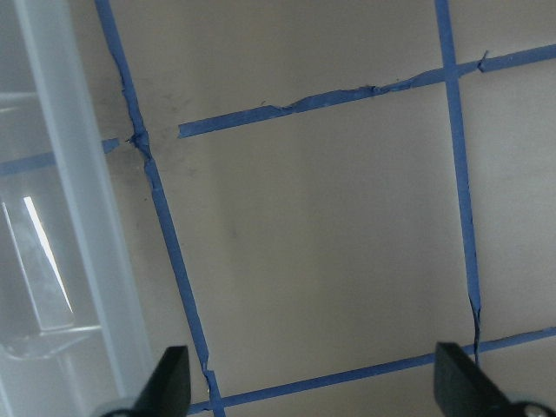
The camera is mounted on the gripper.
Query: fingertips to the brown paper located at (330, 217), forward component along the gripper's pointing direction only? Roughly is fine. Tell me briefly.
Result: Estimated 7 in.
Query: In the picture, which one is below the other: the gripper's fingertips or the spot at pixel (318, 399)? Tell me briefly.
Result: In the picture, the spot at pixel (318, 399) is below the gripper's fingertips.
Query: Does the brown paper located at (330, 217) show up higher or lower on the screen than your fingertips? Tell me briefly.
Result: The brown paper located at (330, 217) is higher in the image.
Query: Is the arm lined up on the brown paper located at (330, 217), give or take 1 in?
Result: No.
